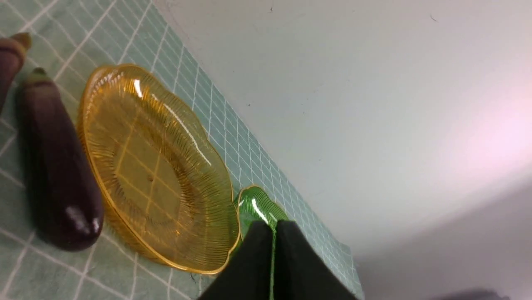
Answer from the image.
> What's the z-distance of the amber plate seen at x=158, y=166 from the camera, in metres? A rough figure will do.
Its depth is about 0.45 metres.
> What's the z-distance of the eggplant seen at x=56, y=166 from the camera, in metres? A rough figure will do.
Its depth is about 0.26 metres.
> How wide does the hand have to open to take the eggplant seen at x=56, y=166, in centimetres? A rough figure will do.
About 4 centimetres.
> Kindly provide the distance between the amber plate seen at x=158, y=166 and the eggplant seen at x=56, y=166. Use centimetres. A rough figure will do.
That's roughly 19 centimetres.
